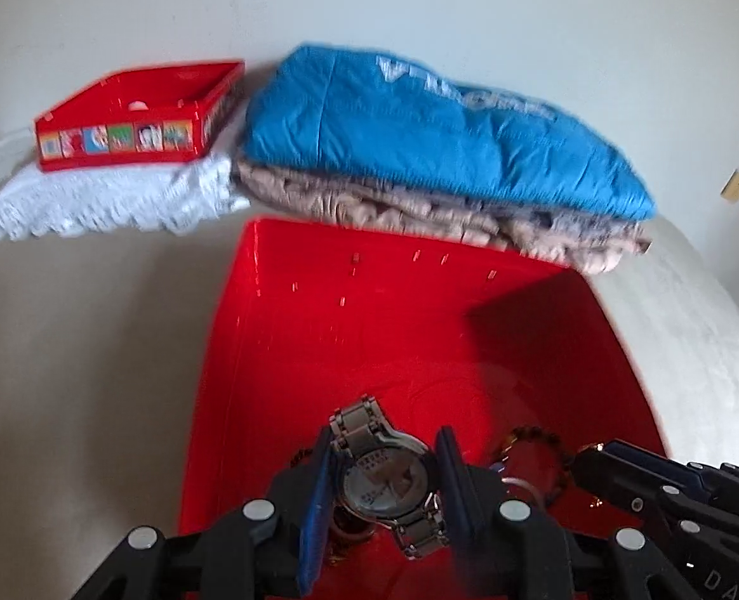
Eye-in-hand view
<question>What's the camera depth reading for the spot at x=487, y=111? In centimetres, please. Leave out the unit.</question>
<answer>37.5</answer>
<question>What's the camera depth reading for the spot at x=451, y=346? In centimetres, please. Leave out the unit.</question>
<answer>27.9</answer>
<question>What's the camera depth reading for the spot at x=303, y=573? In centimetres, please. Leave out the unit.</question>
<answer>6.2</answer>
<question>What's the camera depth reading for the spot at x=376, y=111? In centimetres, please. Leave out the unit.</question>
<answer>33.6</answer>
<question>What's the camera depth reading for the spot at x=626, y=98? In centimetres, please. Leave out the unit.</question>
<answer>53.6</answer>
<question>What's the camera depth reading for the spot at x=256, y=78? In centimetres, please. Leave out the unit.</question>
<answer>51.4</answer>
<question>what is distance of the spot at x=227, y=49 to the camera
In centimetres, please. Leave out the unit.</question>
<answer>47.5</answer>
